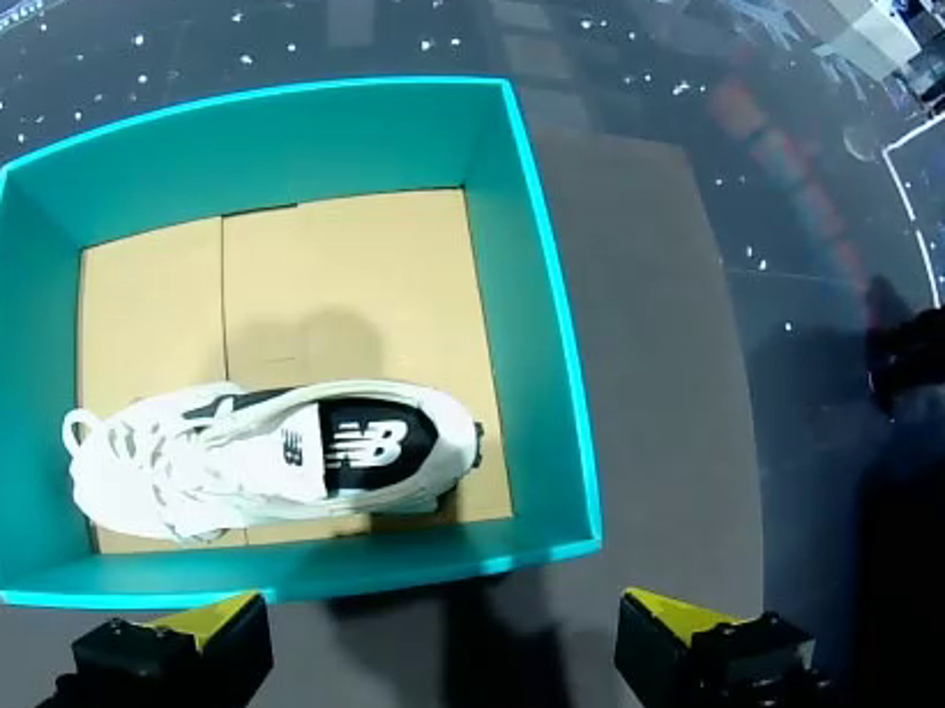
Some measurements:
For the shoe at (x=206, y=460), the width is seven centimetres.
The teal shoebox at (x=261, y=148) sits twenty-nine centimetres from the camera.
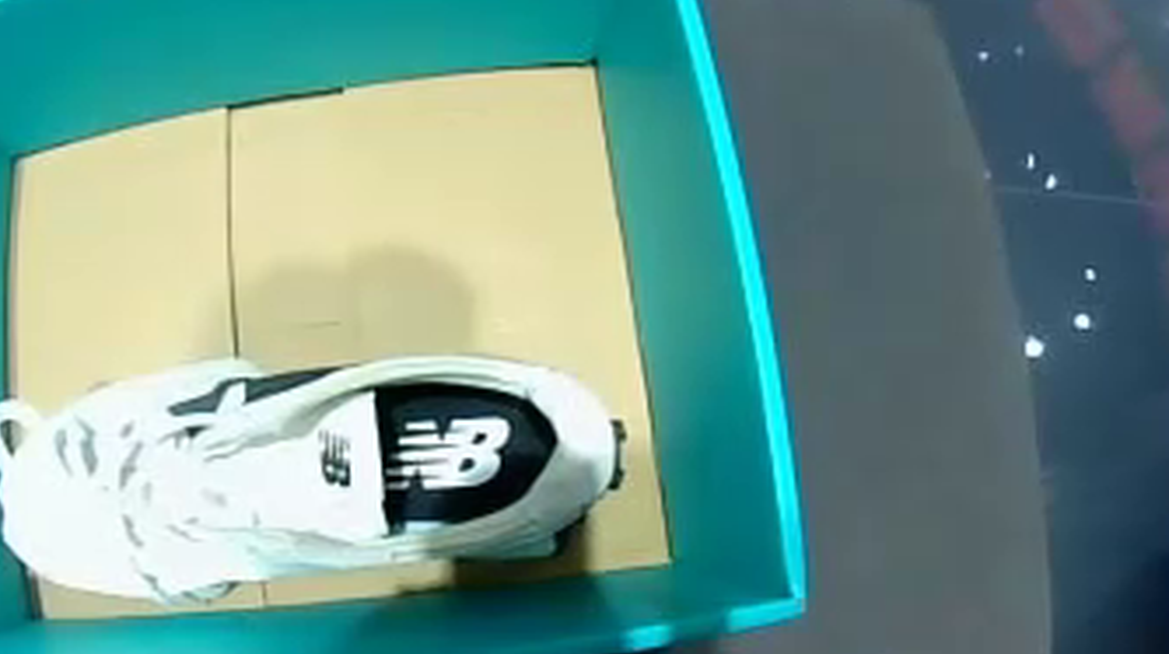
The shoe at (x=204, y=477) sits twenty-six centimetres from the camera.
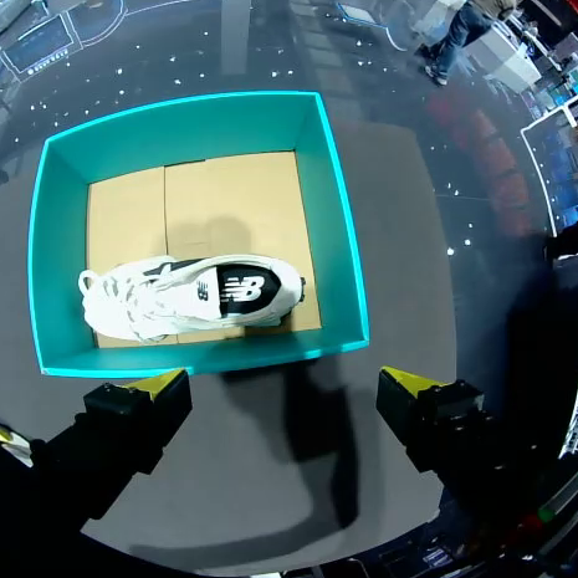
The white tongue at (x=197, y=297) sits twenty-six centimetres from the camera.
